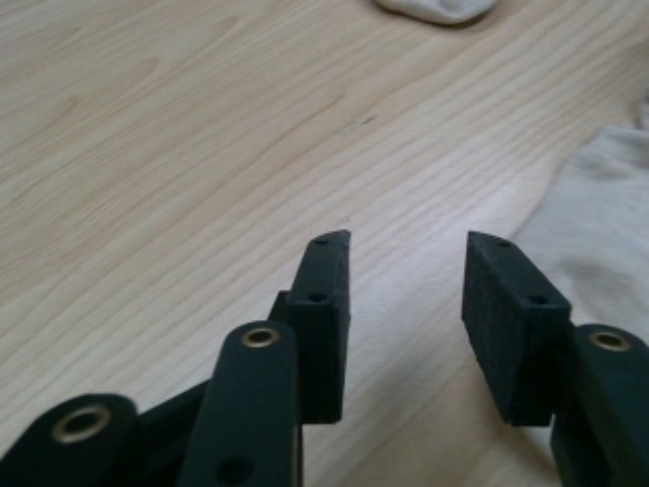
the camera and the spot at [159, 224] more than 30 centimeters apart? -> no
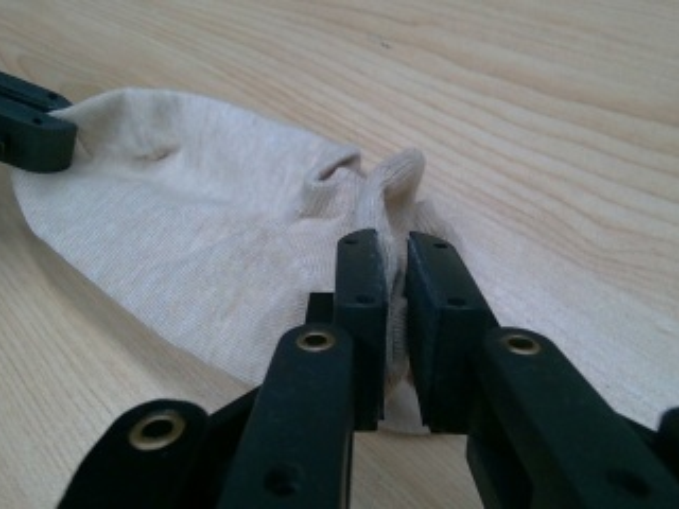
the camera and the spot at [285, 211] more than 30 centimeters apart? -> no
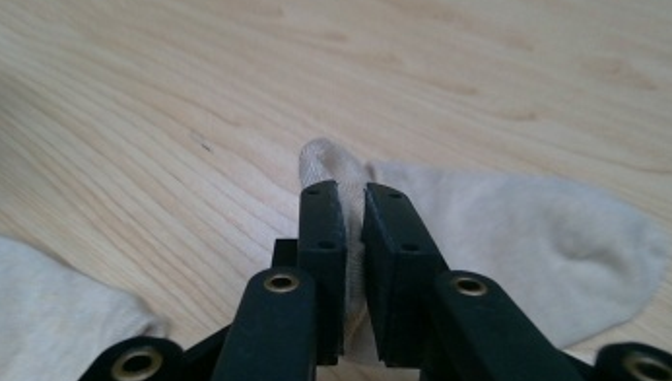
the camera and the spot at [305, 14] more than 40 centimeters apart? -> no
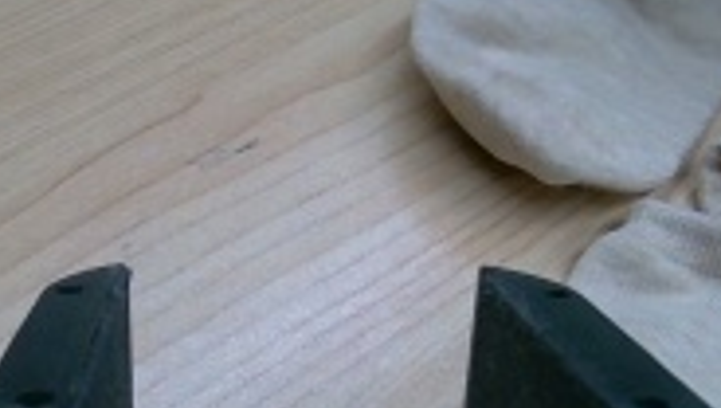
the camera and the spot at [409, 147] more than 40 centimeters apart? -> no
